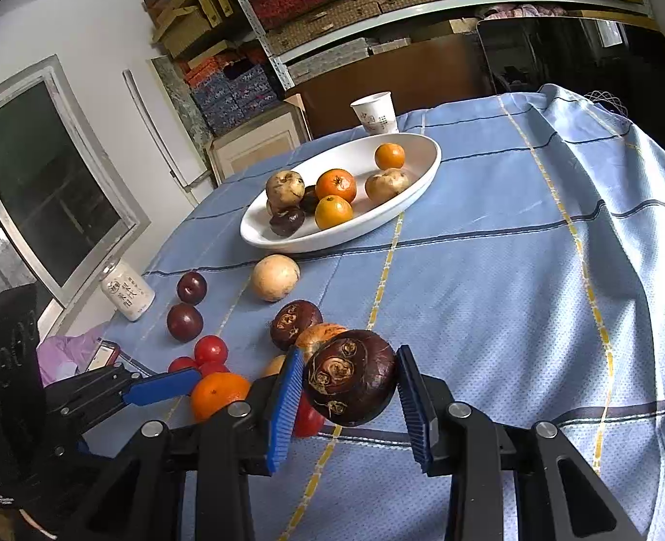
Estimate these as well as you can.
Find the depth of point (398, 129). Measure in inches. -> 19.7 inches
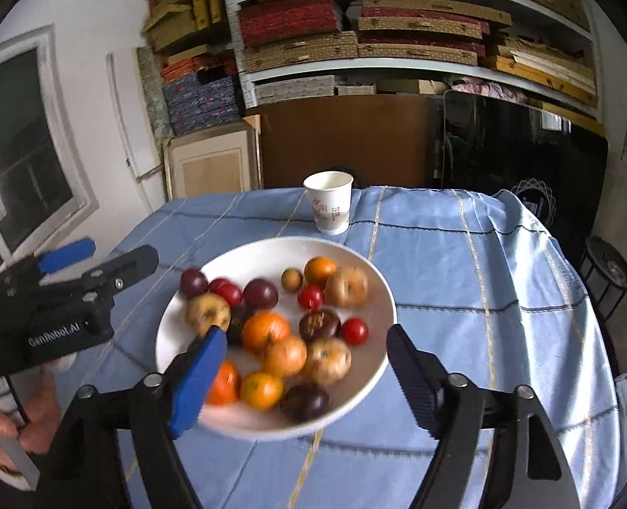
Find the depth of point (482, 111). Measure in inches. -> 30.0 inches
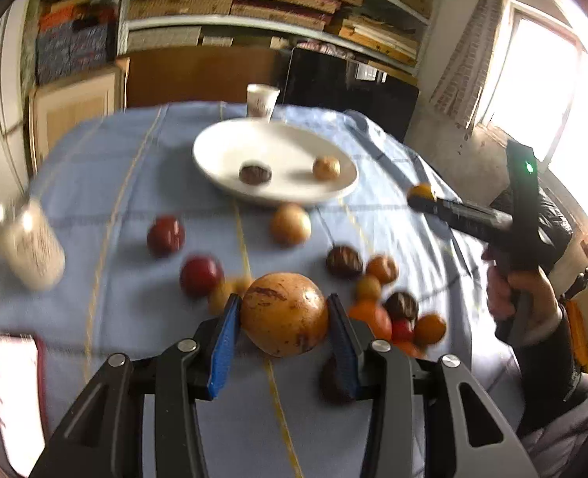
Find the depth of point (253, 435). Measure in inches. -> 5.1 inches
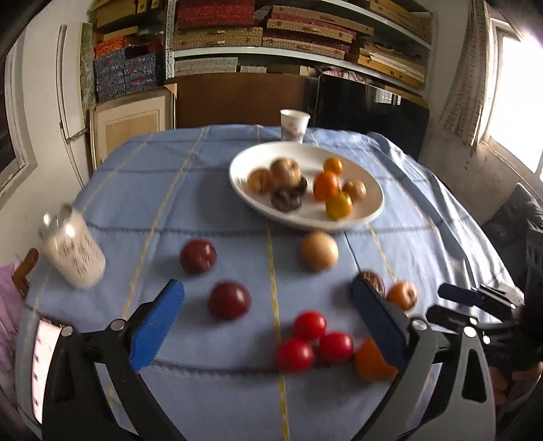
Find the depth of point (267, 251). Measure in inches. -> 9.7 inches
